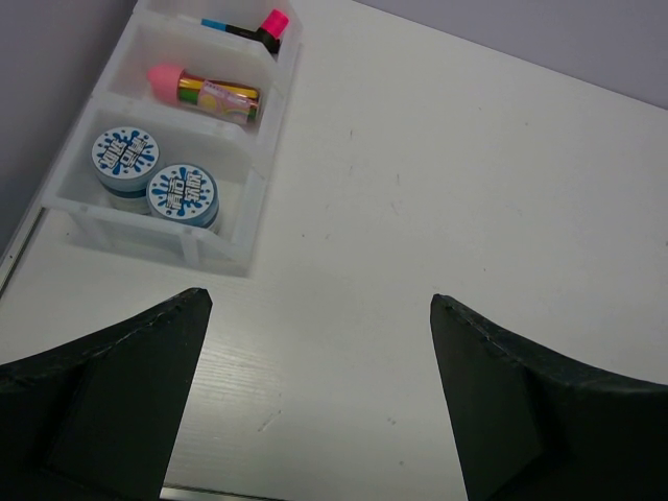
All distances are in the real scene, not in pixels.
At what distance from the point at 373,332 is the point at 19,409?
0.41 meters

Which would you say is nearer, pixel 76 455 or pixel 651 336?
pixel 76 455

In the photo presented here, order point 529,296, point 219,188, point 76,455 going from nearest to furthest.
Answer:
point 76,455
point 219,188
point 529,296

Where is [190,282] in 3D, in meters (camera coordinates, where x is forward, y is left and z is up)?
(0.425, 0.149, -0.029)

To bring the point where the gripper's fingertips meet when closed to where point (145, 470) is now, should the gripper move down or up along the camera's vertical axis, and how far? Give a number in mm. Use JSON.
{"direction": "down", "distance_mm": 39}

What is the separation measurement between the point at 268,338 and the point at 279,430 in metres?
0.09

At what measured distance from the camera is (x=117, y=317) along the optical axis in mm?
396

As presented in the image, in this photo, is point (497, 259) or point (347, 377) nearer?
point (347, 377)

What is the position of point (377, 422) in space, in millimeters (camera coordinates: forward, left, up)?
(418, -44, -172)

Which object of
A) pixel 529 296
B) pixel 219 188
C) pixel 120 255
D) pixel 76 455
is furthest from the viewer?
pixel 529 296

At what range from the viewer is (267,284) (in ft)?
1.46

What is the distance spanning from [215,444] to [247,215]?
22.3 cm

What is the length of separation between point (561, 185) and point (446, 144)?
189 millimetres

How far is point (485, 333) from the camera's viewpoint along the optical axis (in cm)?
10.1

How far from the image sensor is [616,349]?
1.711ft

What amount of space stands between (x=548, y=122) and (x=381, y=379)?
50.4 cm

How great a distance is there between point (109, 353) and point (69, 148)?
1.183 ft

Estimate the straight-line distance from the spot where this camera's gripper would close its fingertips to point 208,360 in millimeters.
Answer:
292

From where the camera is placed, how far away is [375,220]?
50.6 centimetres

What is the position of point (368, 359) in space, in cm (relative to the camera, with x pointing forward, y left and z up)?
(44.0, -3.7, -11.3)

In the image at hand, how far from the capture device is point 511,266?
0.53 meters

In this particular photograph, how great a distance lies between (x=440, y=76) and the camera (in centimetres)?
63.4

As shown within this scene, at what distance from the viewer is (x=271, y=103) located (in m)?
0.49

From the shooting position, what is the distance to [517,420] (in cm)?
7.7

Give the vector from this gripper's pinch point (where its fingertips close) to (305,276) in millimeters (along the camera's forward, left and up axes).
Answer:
(309, 26, -8)

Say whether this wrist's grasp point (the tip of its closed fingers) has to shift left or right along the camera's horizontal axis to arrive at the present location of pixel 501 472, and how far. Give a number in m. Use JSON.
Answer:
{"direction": "right", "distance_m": 0.041}
